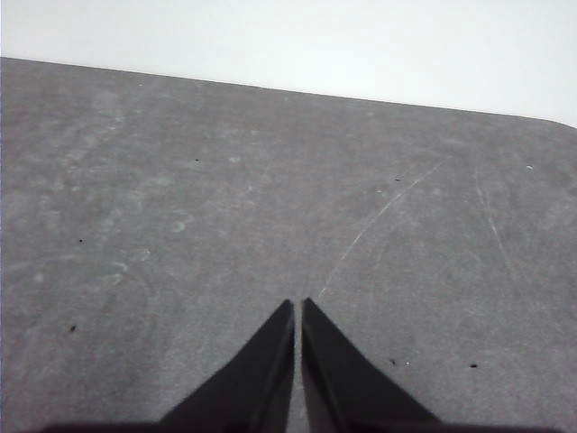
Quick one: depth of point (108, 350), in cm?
Approximately 23.8 cm
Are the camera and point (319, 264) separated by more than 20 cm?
Yes
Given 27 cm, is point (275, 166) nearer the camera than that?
No
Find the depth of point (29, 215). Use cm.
Approximately 33.0 cm
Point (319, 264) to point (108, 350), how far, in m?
Approximately 0.159 m
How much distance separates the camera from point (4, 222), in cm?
Approximately 31.9 cm
